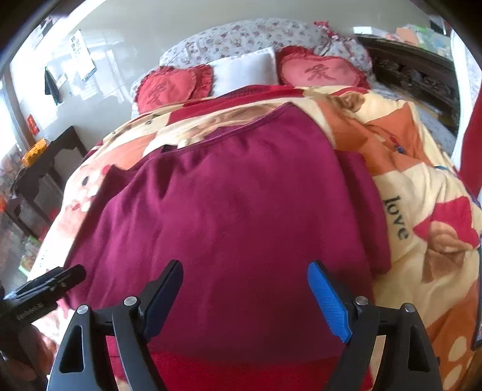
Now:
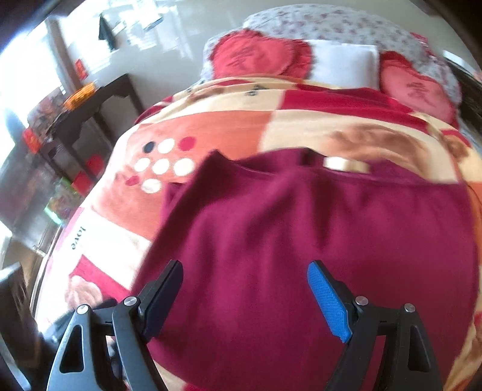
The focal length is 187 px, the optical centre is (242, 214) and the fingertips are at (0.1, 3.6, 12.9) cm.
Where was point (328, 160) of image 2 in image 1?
[178, 146]
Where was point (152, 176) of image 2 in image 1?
[87, 200]
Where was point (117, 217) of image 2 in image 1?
[67, 233]
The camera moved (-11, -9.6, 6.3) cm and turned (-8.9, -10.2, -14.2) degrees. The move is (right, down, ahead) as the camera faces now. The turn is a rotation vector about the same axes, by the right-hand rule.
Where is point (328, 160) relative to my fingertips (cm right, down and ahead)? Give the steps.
In image 1: (178, 146)
Lens distortion: too large to triangulate
Depth by eye ~ 18.0 cm
Right of the camera ~ 9.3 cm
Down from the camera ~ -5.8 cm
Offset = (right, down, depth) - fingertips = (9.3, -5.8, 18.0) - (0.1, 3.6, 12.9) = (9.2, -9.4, 5.1) cm
Is that point where the fingertips would close? no
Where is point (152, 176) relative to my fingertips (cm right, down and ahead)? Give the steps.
In image 1: (87, 200)
Lens distortion: too large to triangulate
Depth by eye ~ 28.9 cm
Right of the camera ~ -15.4 cm
Down from the camera ~ -6.5 cm
Offset = (right, down, depth) - fingertips = (-15.4, -6.5, 28.9) - (0.1, 3.6, 12.9) = (-15.5, -10.1, 16.0) cm
Is that point where the fingertips would close? no
